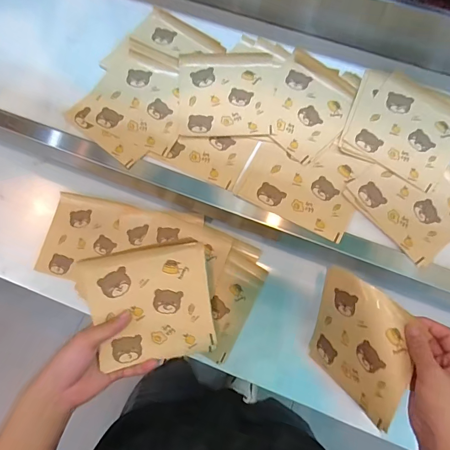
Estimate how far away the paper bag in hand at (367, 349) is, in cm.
45.1
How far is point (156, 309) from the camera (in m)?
0.449
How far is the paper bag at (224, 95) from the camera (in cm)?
56.0
